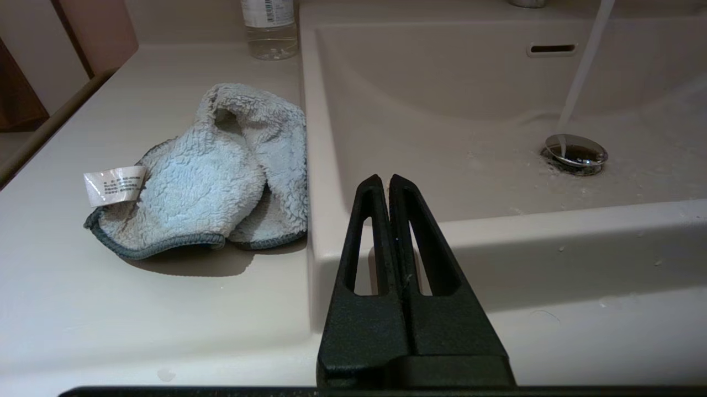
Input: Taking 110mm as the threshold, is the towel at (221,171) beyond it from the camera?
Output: yes
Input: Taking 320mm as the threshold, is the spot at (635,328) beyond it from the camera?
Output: no
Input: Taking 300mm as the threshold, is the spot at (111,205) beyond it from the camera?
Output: no
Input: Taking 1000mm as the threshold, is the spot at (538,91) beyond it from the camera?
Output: no
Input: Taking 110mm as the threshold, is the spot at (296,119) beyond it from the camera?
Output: yes
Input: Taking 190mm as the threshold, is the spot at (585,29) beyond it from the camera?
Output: yes
